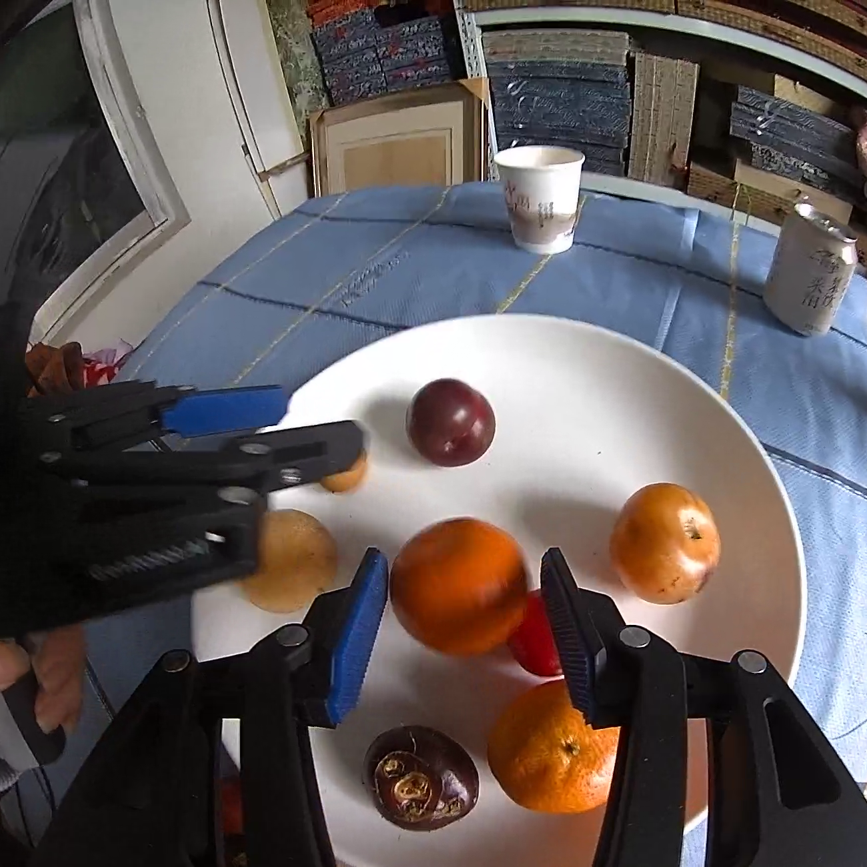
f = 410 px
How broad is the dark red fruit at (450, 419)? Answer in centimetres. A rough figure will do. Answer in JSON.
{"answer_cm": 4}
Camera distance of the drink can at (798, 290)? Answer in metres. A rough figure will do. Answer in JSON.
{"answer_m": 0.20}
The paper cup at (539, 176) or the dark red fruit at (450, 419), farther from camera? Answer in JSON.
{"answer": "paper cup"}
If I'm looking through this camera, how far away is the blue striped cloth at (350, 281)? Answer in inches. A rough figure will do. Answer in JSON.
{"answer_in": 13}
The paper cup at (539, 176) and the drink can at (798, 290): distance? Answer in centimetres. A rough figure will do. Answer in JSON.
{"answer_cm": 21}
